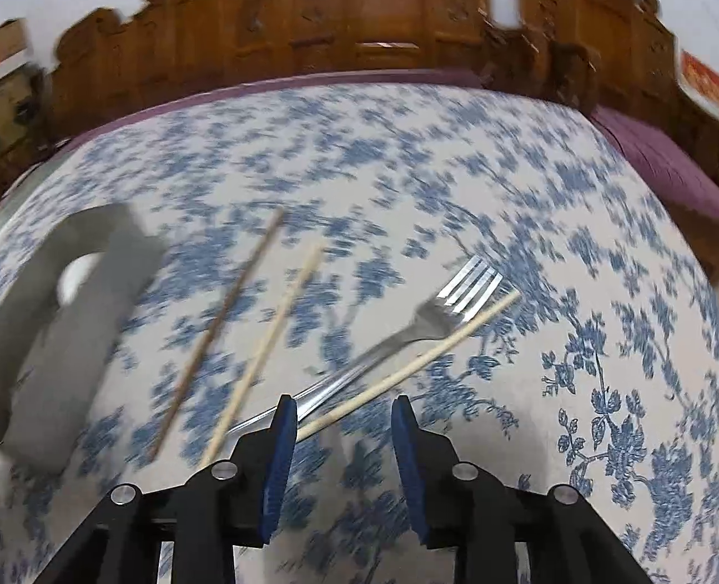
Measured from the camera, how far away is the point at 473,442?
14.8 cm

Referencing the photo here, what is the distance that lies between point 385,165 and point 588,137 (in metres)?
0.34

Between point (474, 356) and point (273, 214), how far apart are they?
19.1 centimetres

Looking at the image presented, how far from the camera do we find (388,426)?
157 mm

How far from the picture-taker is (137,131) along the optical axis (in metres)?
0.53

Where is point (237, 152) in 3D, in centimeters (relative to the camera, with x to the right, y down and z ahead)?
(-14.3, -17.0, 36.7)

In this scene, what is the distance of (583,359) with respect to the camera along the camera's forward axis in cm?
17.1

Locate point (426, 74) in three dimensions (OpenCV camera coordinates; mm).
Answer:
(219, -699, 919)

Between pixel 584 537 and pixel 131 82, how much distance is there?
5.808ft

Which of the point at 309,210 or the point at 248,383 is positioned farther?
the point at 309,210

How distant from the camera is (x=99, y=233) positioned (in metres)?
0.25

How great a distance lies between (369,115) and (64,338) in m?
0.41

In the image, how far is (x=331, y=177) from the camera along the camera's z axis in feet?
1.00

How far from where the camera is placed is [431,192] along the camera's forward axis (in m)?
0.28

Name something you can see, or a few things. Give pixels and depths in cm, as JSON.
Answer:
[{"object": "pale chopstick", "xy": [418, 362], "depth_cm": 17.9}, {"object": "fork", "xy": [435, 320], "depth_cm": 19.5}]

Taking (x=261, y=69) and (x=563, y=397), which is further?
(x=261, y=69)

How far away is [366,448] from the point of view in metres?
0.15

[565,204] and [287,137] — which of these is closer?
[565,204]
